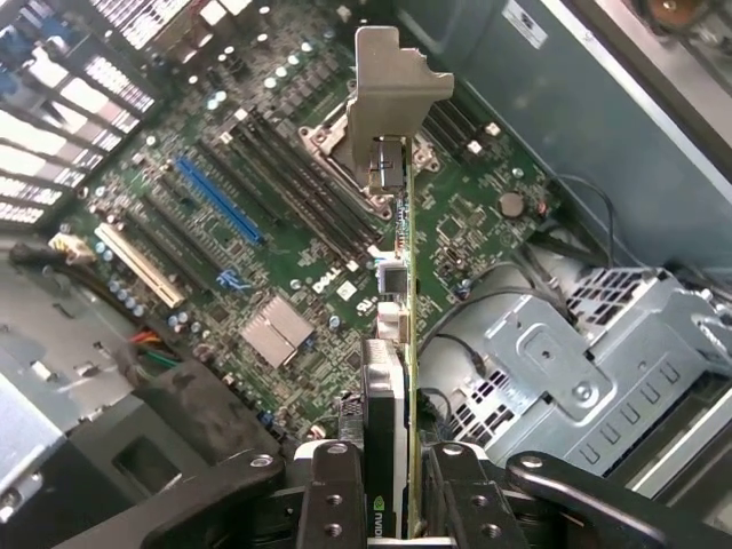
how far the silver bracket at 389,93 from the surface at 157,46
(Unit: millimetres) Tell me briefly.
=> Between the silver bracket at 389,93 and the surface at 157,46, the distance is 295mm.
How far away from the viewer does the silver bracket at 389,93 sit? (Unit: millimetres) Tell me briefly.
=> The silver bracket at 389,93 is at a depth of 118mm.
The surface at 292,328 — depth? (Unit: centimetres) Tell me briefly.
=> The surface at 292,328 sits 36cm from the camera.
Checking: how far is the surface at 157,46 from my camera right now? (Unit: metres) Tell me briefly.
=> The camera is separated from the surface at 157,46 by 0.33m.
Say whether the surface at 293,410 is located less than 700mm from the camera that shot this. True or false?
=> true
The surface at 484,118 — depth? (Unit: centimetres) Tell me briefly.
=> The surface at 484,118 is at a depth of 36cm.
